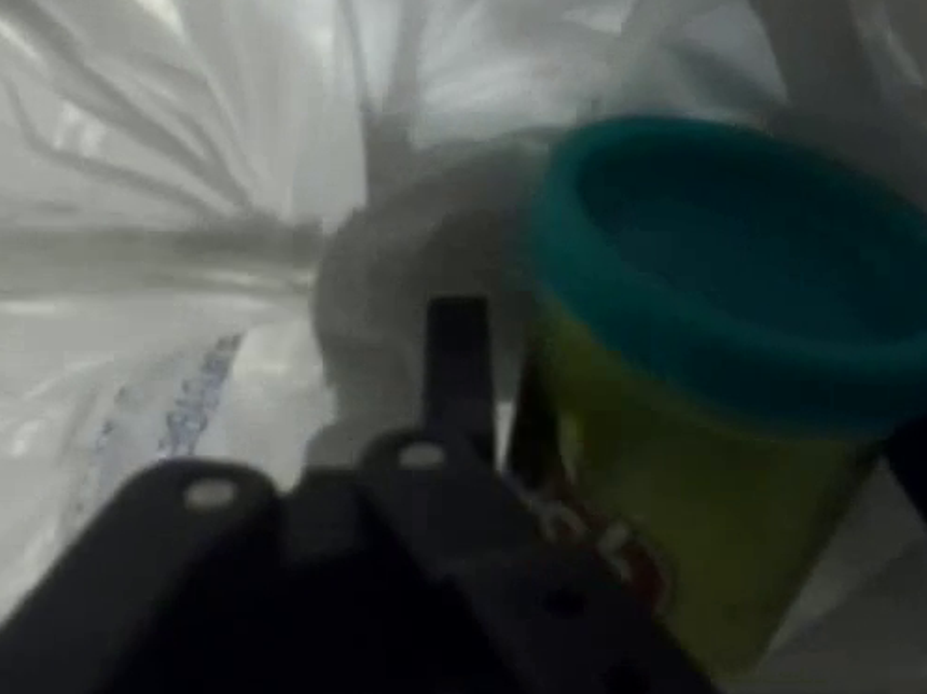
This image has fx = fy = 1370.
**Question:** narrower than 10 centimetres, the teal-lidded container?
**Answer:** Yes.

**Question:** Where along the depth axis is the teal-lidded container, counting from the camera?
**Answer:** 15.0 centimetres.

